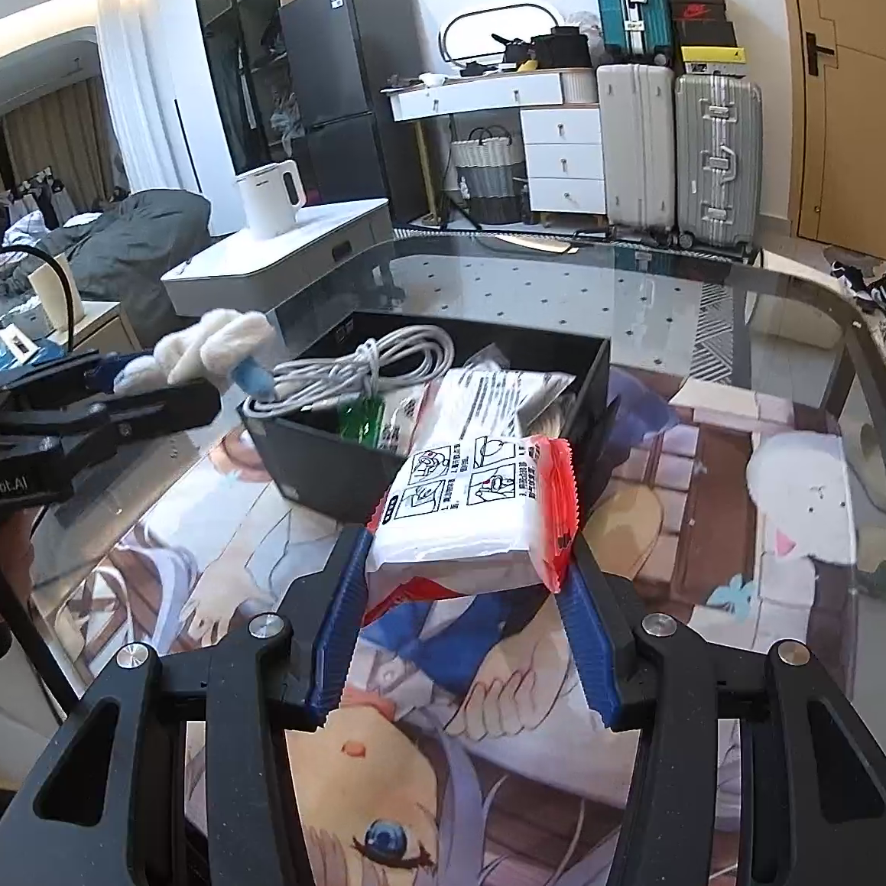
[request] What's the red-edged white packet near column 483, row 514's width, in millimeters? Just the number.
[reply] 52
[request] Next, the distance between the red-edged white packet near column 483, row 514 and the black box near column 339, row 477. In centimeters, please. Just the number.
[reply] 13.5
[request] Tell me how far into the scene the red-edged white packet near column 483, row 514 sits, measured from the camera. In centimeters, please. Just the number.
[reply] 11.3
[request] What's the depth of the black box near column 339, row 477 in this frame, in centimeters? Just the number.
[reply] 23.0
